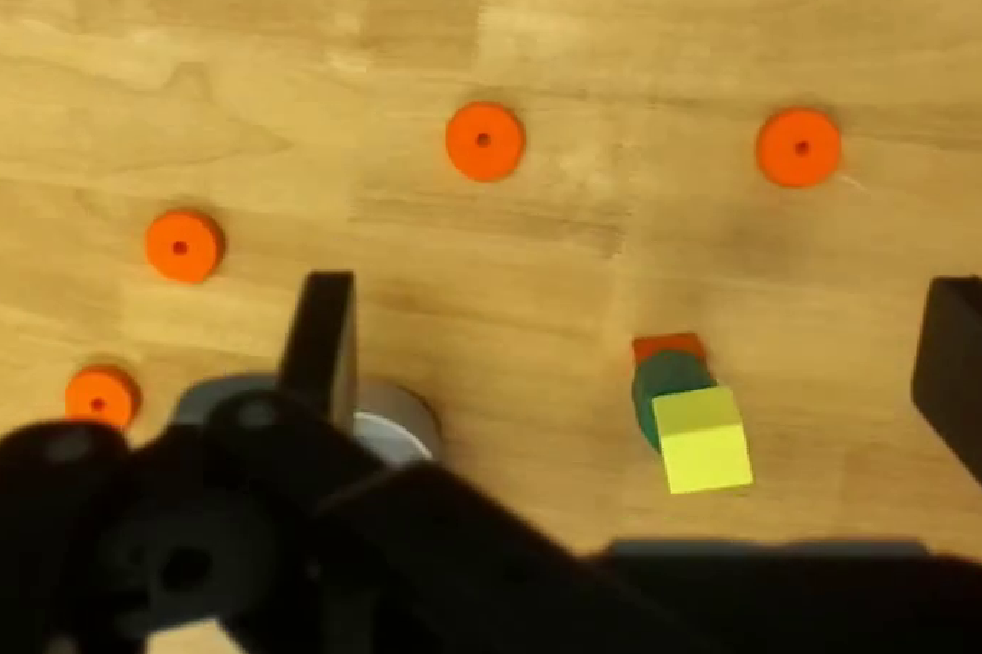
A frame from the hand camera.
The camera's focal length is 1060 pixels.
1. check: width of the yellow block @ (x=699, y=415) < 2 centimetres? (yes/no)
no
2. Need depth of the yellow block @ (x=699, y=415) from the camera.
44.4 centimetres
